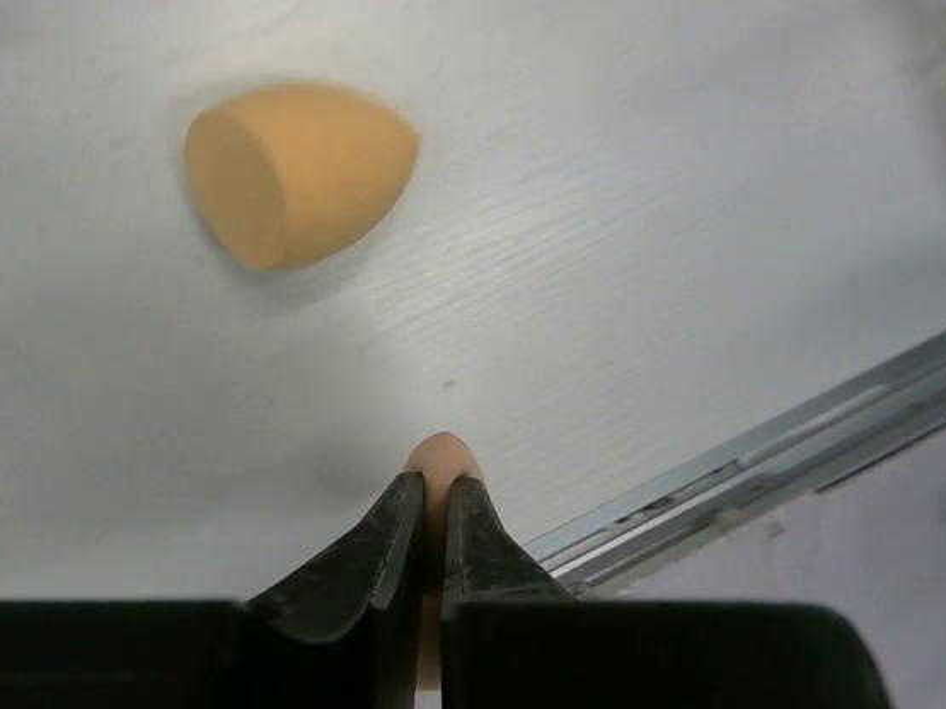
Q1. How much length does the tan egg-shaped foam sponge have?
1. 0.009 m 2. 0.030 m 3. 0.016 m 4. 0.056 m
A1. 4.

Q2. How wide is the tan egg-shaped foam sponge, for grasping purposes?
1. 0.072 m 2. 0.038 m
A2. 2.

